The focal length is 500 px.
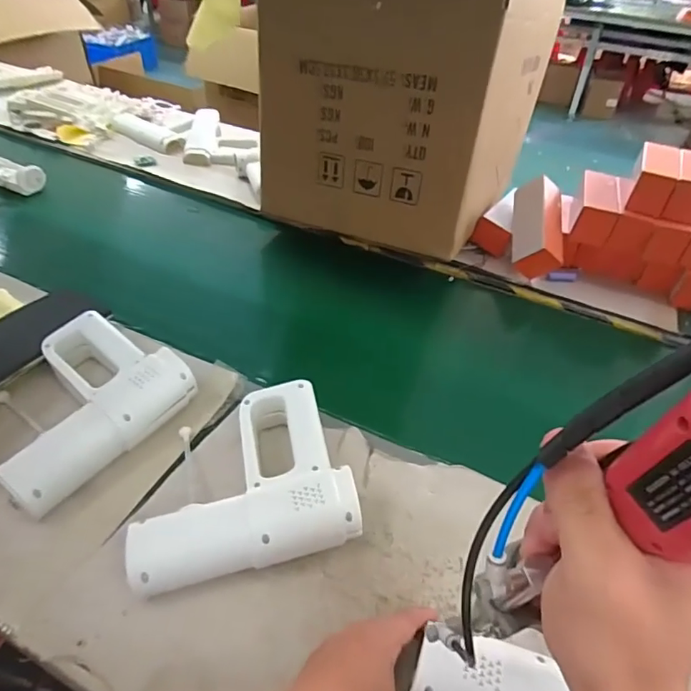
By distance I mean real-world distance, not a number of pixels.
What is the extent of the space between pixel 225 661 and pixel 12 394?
1.354ft

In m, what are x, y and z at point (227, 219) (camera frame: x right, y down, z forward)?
(-0.241, -0.256, 1.026)

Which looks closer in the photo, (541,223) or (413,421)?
(541,223)

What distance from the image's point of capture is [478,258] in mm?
924

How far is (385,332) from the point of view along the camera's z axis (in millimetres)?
963

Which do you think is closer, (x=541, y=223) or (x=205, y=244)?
(x=541, y=223)

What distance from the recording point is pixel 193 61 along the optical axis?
1.876 meters

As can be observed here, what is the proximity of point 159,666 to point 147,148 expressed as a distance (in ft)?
3.709

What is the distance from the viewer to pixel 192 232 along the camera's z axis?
990 mm

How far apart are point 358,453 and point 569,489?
388 mm

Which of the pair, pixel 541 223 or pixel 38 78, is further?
pixel 38 78

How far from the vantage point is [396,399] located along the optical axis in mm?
953

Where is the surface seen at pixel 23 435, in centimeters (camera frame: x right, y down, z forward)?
(-36.2, 10.1, 55.9)

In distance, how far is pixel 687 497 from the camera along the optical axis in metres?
0.163

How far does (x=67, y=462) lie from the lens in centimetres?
49.2

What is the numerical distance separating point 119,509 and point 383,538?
273mm

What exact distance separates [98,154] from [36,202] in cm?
21.0

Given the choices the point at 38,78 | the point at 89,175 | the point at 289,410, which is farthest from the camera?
the point at 38,78

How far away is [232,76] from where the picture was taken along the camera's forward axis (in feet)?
6.180

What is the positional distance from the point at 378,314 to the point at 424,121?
1.178ft

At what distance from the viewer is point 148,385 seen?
54.6 centimetres

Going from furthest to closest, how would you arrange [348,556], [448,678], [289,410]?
[289,410], [348,556], [448,678]

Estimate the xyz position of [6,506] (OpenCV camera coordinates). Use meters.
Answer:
(-0.339, 0.161, 0.496)
